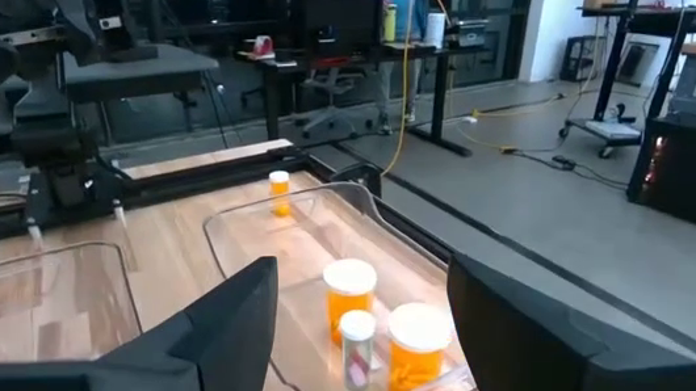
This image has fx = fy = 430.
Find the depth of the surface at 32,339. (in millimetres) Approx. 389mm.
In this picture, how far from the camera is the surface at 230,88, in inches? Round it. Approx. 133in.
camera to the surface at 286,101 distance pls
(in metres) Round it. Approx. 3.53m.
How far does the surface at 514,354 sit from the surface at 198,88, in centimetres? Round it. Approx. 105cm.
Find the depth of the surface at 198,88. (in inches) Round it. Approx. 40in.
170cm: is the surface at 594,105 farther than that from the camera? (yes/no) Yes.
